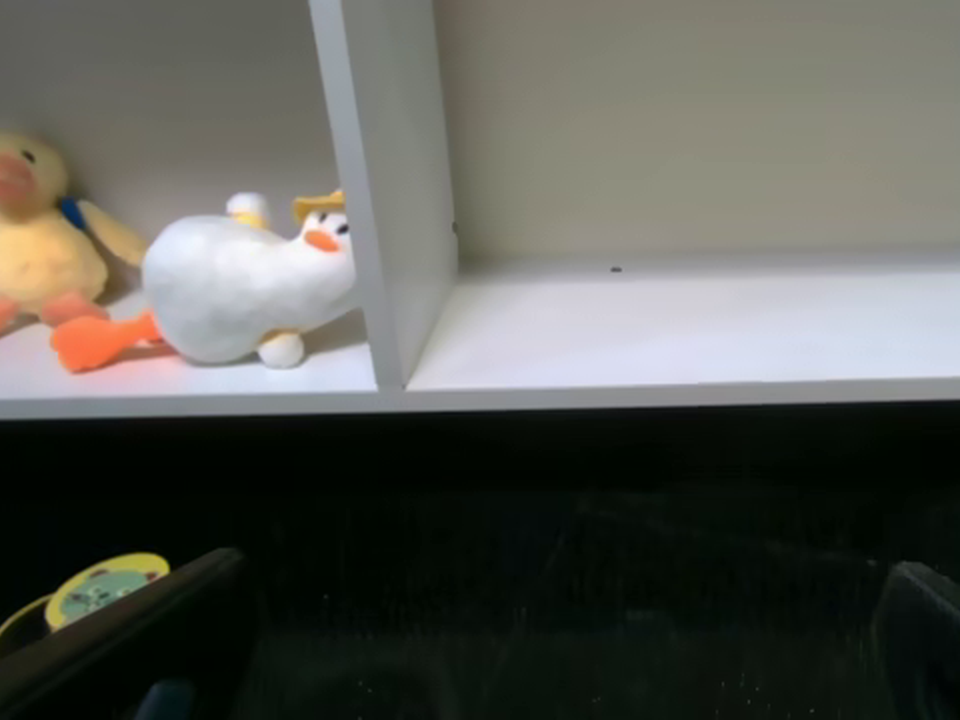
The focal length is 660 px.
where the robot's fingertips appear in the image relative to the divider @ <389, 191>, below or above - below
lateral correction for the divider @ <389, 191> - left
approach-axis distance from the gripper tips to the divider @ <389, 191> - 238 millimetres
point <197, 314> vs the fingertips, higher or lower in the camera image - higher
